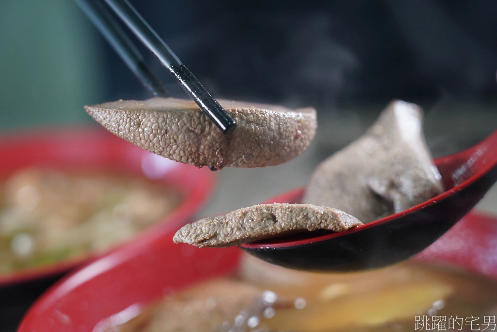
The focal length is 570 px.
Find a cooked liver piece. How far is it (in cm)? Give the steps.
Location: (202, 133)
Edge pixels: (87, 111), (311, 139)
Span in the image = sqrt((311 - 87)^2 + (139 - 111)^2) = 226 px
Actual span: about 5.7 cm
Distance = focal length * actual span / span in the image = 570 * 5.7 / 226 = 14.4 cm
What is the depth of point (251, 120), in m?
0.144
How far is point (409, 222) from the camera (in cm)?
15.7
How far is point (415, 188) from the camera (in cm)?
16.8
